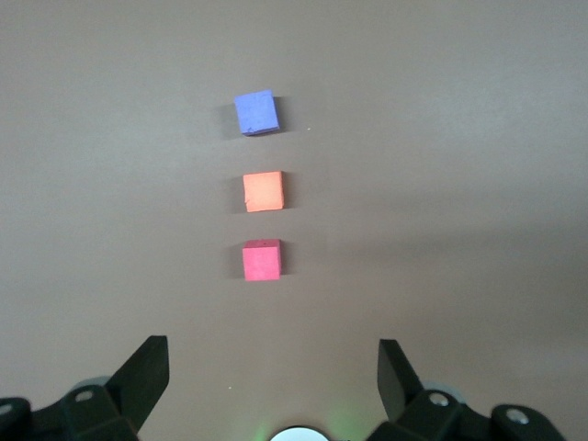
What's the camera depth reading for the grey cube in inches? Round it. No grey cube in view, so I can't say.
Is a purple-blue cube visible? Yep
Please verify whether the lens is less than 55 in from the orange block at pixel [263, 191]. Yep
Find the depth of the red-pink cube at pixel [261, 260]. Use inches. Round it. 24 in
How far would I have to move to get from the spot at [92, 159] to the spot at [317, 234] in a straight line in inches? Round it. 17 in
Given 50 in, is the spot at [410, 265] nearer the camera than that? Yep
